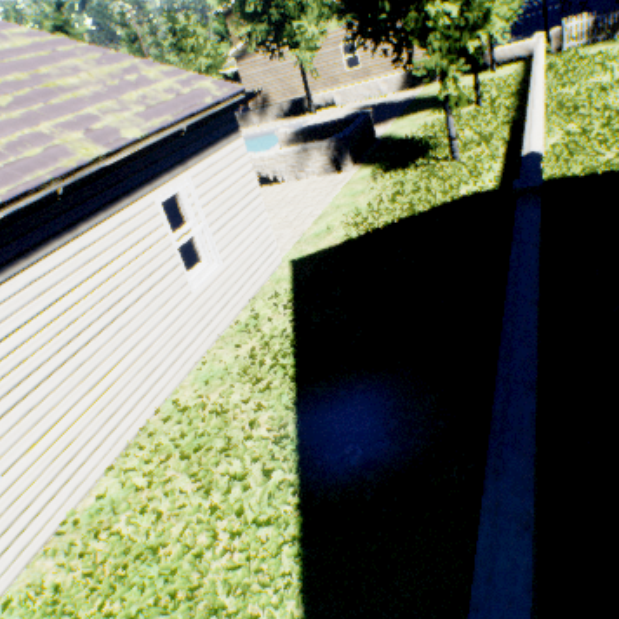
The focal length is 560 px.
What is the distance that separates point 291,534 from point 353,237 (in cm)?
768

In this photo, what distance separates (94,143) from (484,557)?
6.36 m

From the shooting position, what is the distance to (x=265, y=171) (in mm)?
17927

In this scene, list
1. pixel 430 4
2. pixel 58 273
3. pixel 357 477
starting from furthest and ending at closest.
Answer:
pixel 430 4
pixel 58 273
pixel 357 477

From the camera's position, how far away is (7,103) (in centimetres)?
696

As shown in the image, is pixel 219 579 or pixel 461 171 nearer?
pixel 219 579

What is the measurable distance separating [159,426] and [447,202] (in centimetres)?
781

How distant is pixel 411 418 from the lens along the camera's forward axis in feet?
20.9

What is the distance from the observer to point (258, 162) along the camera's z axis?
17.8 meters

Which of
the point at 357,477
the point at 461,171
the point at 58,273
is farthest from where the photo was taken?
the point at 461,171

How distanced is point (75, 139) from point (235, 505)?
483 cm

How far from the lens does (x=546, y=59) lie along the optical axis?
2411 centimetres

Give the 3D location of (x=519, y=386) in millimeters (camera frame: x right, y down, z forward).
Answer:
(1895, 701, 5068)

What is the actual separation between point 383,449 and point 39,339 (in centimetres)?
403

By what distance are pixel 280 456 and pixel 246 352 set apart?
8.80 ft

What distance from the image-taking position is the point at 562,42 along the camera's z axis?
2737cm

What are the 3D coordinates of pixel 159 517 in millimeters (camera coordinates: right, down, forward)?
(-1636, 2254, 5993)

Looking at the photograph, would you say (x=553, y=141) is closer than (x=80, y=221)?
No

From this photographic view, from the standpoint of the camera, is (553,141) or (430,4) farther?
(553,141)

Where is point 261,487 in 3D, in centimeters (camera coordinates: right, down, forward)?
(-52, 194, 602)

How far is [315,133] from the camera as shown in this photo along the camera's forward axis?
1996 cm

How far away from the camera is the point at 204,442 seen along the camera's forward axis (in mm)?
6964

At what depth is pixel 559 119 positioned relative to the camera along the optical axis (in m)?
15.6
